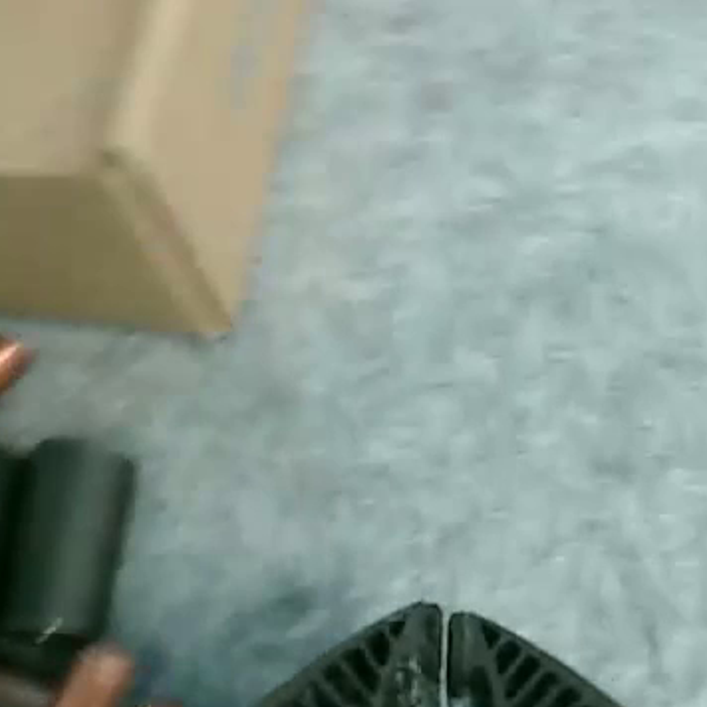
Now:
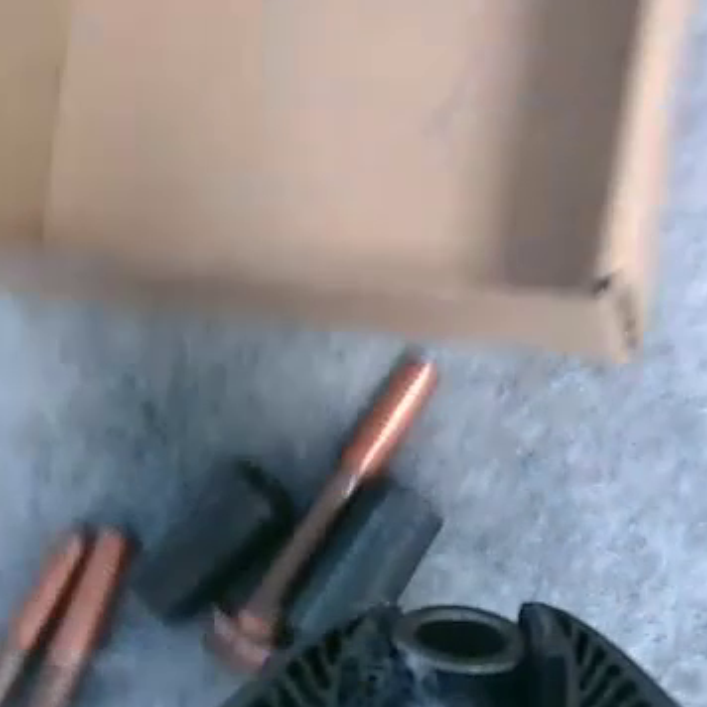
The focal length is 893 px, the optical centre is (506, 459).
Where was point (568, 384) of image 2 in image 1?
[162, 359]
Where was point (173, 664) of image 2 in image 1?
out of view
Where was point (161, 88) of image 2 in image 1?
out of view
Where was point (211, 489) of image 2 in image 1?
out of view
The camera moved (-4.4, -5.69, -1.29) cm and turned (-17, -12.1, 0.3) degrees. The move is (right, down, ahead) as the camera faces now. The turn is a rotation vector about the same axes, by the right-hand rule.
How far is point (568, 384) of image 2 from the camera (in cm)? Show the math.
In image 1: (162, 359)
Lens distortion: small
Corrected for the turn = (162, 359) rotated by (17, 12.1, -0.3) degrees = (347, 88)
Parallax in y = 88 − 384 = -296 px
Pixels from centre = 88 − 459 = -371 px
Depth = (focal length × move down − pixels from centre × move ahead) / parallax = (893 × (-5.69) − (-371) × (-1.29)) / (-296) = (-5081.17 − 478.59) / (-296) = -5559.76 / (-296) = 18.8 cm
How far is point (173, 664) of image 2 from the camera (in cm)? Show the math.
In image 1: out of view, so can't triangulate
Depth by eye ≈ 19.9 cm
